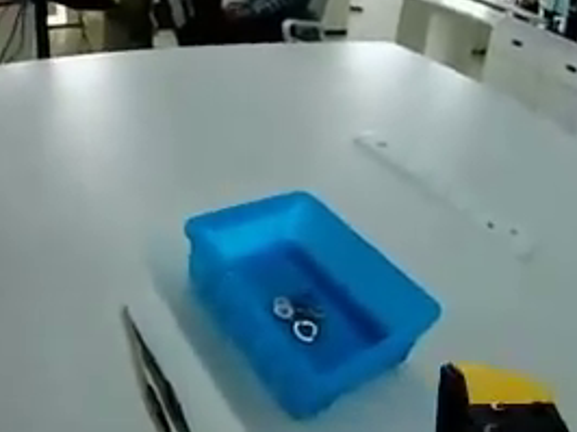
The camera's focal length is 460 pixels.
the surface at (200, 335) depth (from camera) - 32.1 centimetres
the surface at (280, 281) depth (from camera) - 38.1 centimetres
the surface at (296, 394) depth (from camera) - 26.7 centimetres
the surface at (322, 207) depth (from camera) - 39.3 centimetres
the surface at (417, 389) depth (from camera) - 31.3 centimetres
the surface at (241, 402) depth (from camera) - 28.2 centimetres
direct distance the surface at (280, 281)–the surface at (296, 394) - 12.7 centimetres
the surface at (413, 129) observed depth - 72.2 centimetres
